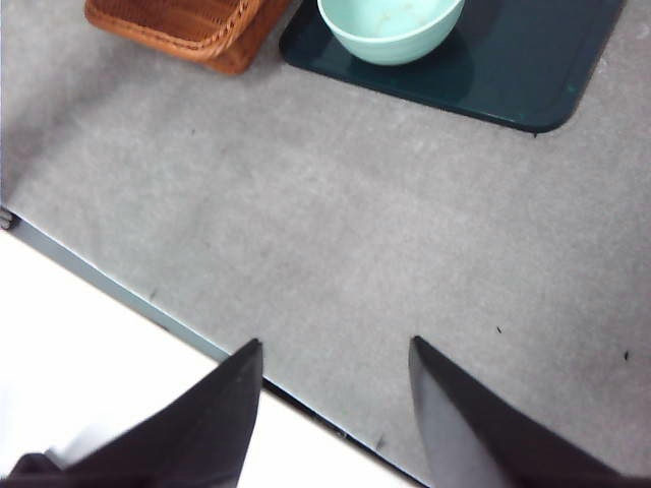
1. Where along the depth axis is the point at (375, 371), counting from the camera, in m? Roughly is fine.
roughly 0.32m
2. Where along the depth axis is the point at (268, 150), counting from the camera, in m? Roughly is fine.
roughly 0.41m
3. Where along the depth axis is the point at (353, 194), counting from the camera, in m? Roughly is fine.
roughly 0.37m
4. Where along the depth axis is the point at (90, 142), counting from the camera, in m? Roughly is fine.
roughly 0.47m
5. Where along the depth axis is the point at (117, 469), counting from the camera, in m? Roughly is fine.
roughly 0.07m
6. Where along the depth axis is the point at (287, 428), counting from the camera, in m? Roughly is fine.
roughly 0.32m
